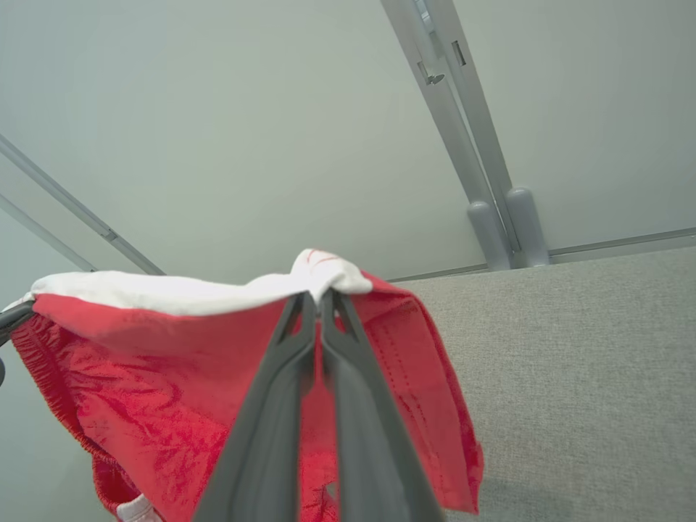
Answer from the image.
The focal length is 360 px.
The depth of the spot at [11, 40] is 579 mm.
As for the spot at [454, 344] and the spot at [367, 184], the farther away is the spot at [367, 184].
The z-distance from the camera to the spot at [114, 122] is 687 mm.
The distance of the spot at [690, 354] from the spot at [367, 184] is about 505 mm.
